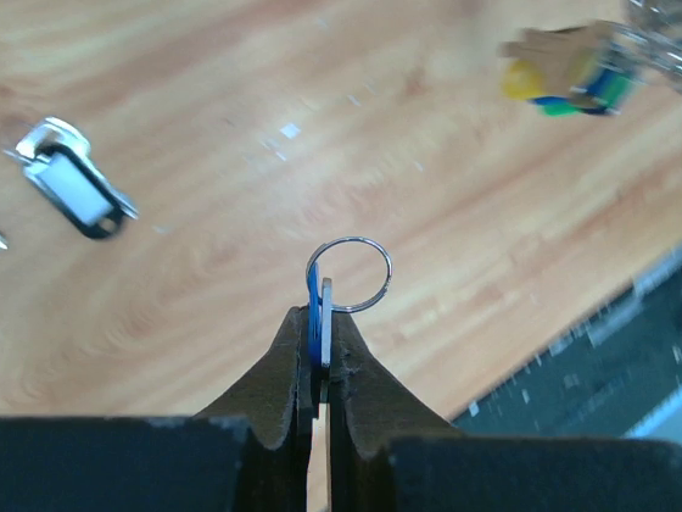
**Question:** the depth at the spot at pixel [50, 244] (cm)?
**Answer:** Around 22.9 centimetres

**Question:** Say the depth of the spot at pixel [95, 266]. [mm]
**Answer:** Around 238 millimetres

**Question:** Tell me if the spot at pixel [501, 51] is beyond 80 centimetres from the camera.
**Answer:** No

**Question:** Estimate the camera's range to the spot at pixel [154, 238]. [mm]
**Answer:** Around 247 millimetres

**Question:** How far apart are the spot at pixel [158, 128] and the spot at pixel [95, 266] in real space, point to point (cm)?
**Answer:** Around 7.0 centimetres

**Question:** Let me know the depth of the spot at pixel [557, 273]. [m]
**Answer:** Around 0.361 metres

